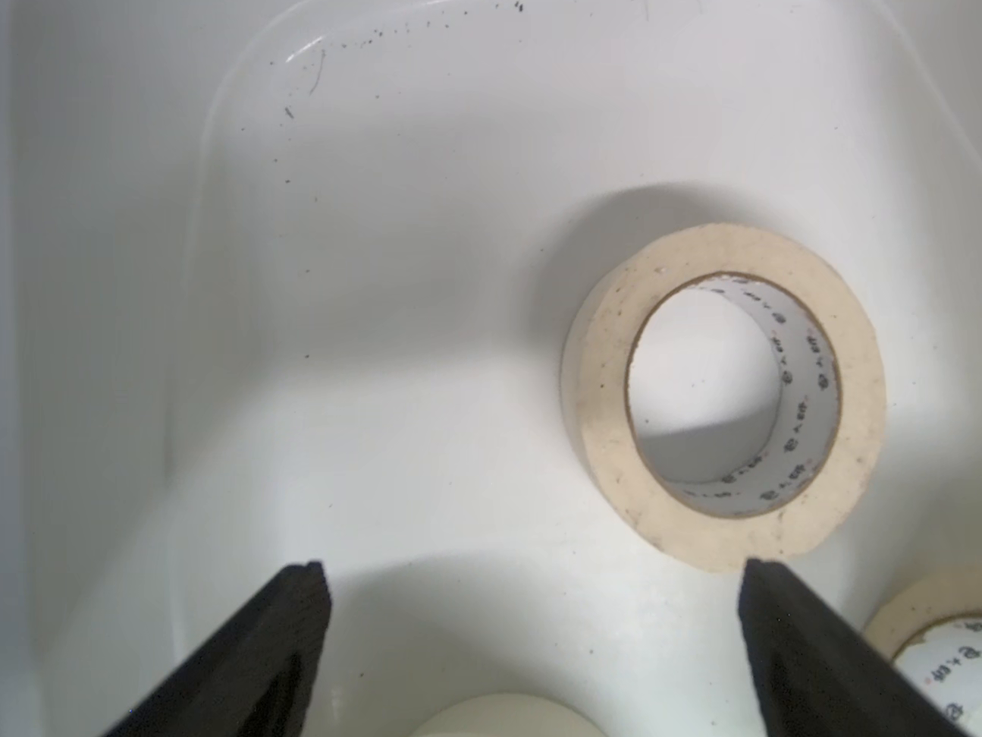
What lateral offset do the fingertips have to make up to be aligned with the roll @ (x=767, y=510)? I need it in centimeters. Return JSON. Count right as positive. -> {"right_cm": 8.0}
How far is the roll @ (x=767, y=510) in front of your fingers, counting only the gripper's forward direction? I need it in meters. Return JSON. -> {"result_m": 0.059}
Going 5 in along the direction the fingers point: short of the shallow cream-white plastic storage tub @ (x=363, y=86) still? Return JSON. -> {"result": true}
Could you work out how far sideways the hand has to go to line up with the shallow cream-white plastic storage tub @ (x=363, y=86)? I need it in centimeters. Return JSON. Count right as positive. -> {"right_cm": -7.0}
